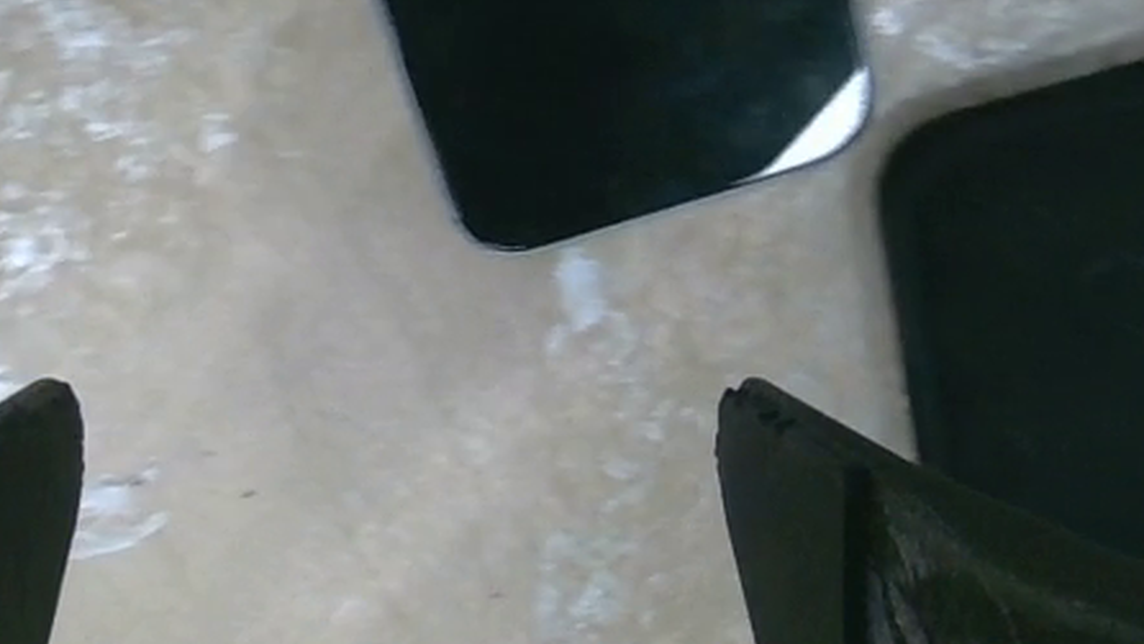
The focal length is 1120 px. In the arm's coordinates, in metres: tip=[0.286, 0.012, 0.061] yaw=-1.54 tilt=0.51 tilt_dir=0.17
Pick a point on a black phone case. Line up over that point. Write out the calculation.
Black phone case: pixel (1137, 209)
Going straight down, the gripper lands at: (429, 258)
Offset right in the picture ≈ 0.118 m
Offset up in the picture ≈ 0.013 m
Picture right, in the arm's axes = (cos(yaw), sin(yaw)) = (cos(-1.54), sin(-1.54)) = (0.031, -1.000)
Picture up, in the arm's axes = (-sin(yaw), cos(yaw)) = (1.000, 0.031)
Move = offset right · picture right + offset up · picture up = 0.118 · (0.031, -1.000) + 0.013 · (1.000, 0.031) = (0.017, -0.118) m
New position = tip + move = (0.286, 0.012) + (0.017, -0.118) = (0.303, -0.106) m
Length of the move = √(0.017² + (-0.118)²) = 0.119 m
Lined up to begin with (within 0.02 m)? 0.119 ≥ 0.02, so no
